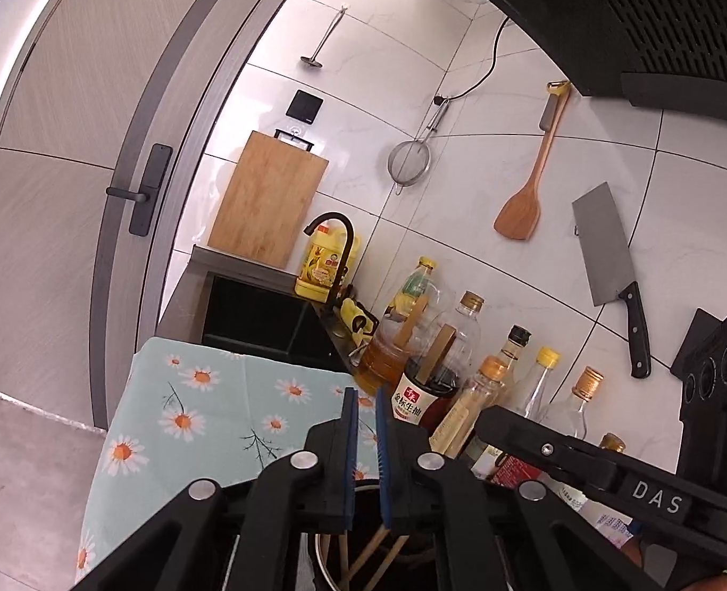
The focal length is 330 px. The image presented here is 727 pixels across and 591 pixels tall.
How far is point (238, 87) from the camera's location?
30.10 inches

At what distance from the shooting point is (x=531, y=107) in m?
0.572

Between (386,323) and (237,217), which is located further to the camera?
(237,217)

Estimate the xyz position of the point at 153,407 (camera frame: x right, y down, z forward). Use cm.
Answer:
(-26.3, 13.5, 33.3)

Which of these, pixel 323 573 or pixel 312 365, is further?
pixel 312 365

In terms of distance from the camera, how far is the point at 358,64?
844mm

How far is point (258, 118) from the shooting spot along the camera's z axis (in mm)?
820

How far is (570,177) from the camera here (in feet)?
1.529

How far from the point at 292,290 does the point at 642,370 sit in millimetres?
912

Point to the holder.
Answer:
(329, 571)

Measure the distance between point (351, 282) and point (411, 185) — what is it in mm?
375

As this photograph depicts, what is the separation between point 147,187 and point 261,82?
1.470ft

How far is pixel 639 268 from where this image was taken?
0.333 m

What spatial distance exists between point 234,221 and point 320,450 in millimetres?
922

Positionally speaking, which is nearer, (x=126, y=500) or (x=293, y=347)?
(x=126, y=500)

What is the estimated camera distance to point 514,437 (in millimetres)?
127

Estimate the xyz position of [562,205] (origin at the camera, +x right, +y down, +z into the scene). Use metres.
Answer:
(0.338, -0.160, 0.474)

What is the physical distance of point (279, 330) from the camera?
98.7 centimetres
